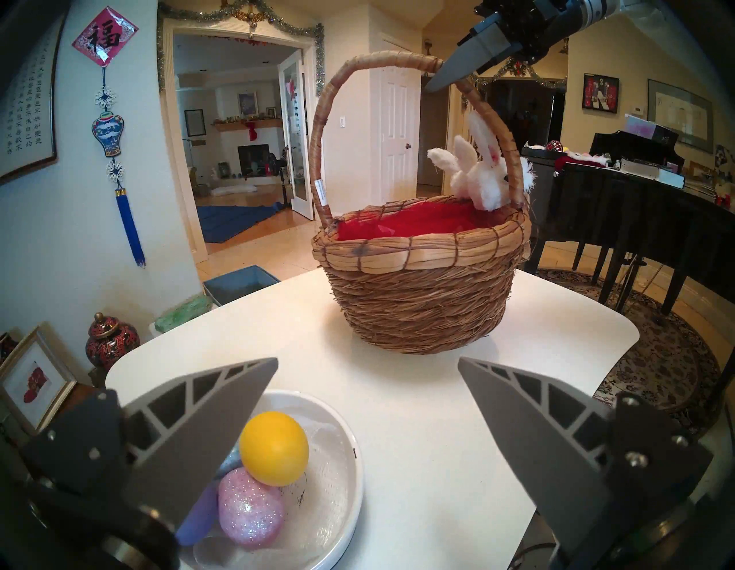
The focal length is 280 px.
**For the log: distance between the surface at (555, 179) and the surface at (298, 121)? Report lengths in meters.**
Around 3.139 meters, point to point.

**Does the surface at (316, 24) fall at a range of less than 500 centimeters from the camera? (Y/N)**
Y

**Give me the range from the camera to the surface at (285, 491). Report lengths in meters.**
0.183 meters from the camera.

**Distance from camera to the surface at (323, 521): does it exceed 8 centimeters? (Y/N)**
Y

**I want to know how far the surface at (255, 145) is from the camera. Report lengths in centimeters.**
The surface at (255, 145) sits about 479.2 centimeters away.

